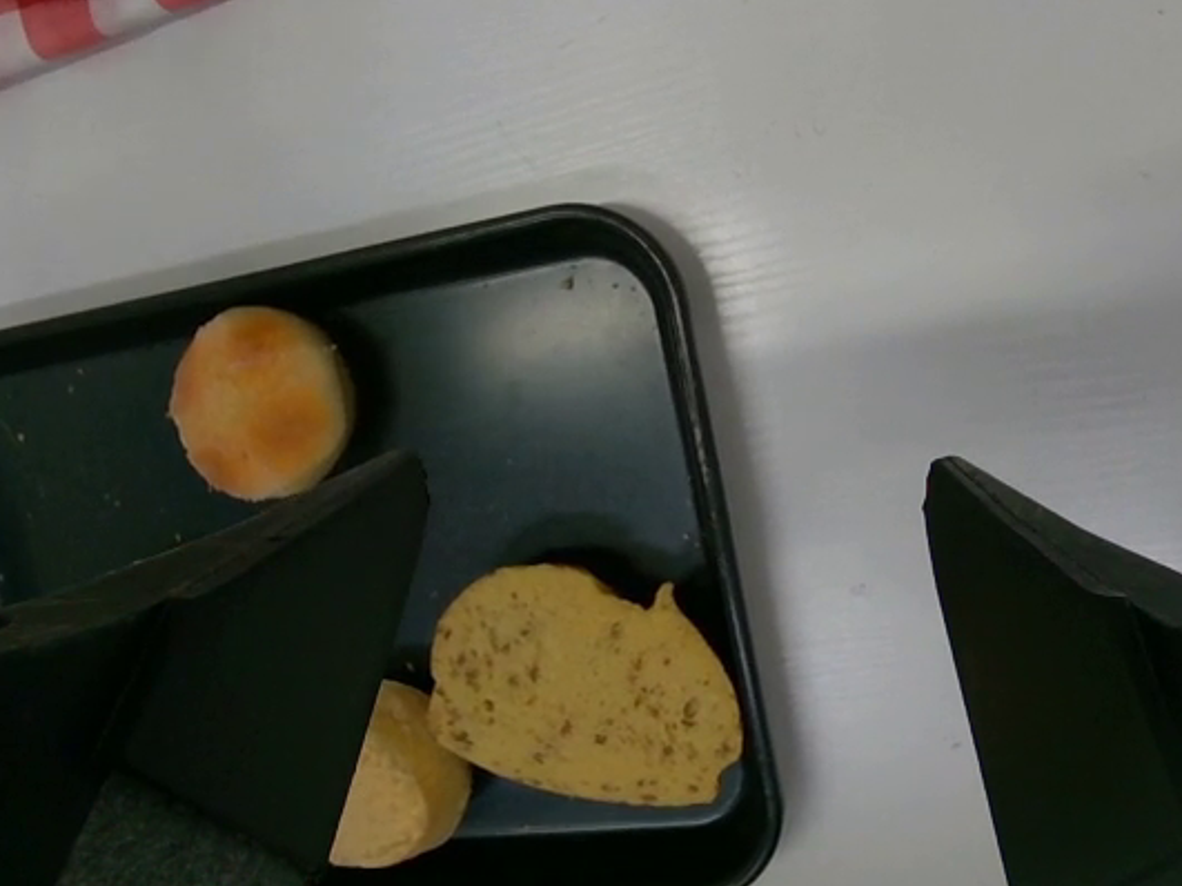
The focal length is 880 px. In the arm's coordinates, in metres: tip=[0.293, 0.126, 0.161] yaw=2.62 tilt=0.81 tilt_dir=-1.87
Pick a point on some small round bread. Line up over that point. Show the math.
Small round bread: at (410, 786)
Spot straight below the gripper: (793, 383)
Error right in the picture ≈ -0.123 m
Error up in the picture ≈ -0.137 m
Picture right, in the arm's axes = (cos(yaw), sin(yaw)) = (cos(2.62), sin(2.62)) = (-0.867, 0.498)
Picture up, in the arm's axes = (-sin(yaw), cos(yaw)) = (-0.498, -0.867)
Move = error right · picture right + error up · picture up = -0.123 · (-0.867, 0.498) + (-0.137) · (-0.498, -0.867) = (0.175, 0.058) m
Target = tip + move = (0.293, 0.126) + (0.175, 0.058) = (0.468, 0.184) m
Distance to move = √(0.175² + 0.058²) = 0.184 m
Already lined up (within 0.02 m)? 0.184 ≥ 0.02, so no
